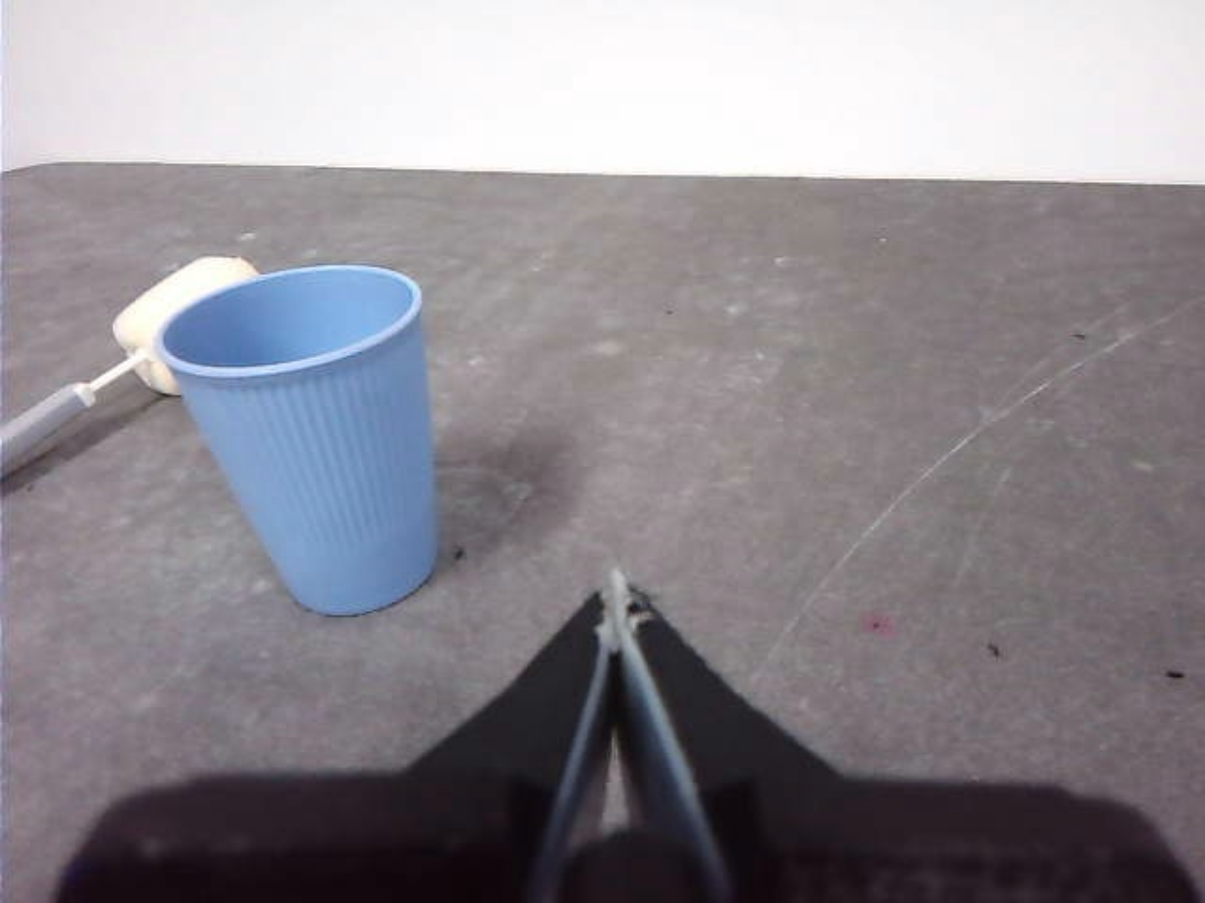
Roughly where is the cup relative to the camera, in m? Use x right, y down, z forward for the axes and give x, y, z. -0.092, -0.024, 0.246
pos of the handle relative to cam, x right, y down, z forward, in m -0.272, -0.025, 0.426
